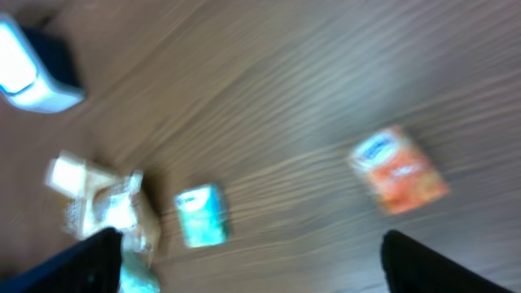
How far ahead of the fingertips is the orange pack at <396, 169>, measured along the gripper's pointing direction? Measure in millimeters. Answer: 138 millimeters
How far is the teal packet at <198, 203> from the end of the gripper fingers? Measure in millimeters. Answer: 255 millimeters
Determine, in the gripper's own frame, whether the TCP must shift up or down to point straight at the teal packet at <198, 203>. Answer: down
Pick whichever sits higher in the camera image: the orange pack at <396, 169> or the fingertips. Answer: the orange pack at <396, 169>
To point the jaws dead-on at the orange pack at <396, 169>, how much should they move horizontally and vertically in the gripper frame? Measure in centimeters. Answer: 12.6 centimeters to the right / 4.9 centimeters down
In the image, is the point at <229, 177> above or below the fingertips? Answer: above
